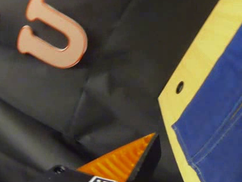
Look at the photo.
Find how much deeper point x=145, y=36 is than point x=185, y=134 in this image. Reply in plain English. Approximately 187 millimetres.
Point x=168, y=44 to point x=185, y=134, how far? Reply in plain English. Somewhere around 425 millimetres.
is point x=178, y=151 more distant from the lens than point x=168, y=44
Reply YES or NO. NO.
Seen from the camera, which is farther off, point x=151, y=69 or point x=163, y=8? Reply in plain English. Point x=151, y=69 is farther.
